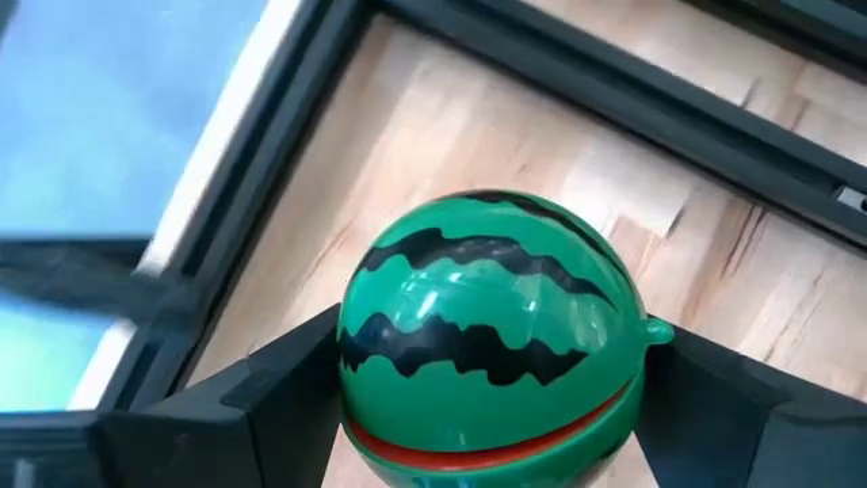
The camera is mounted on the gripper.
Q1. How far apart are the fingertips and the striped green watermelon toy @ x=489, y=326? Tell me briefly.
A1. About 4.2 cm.

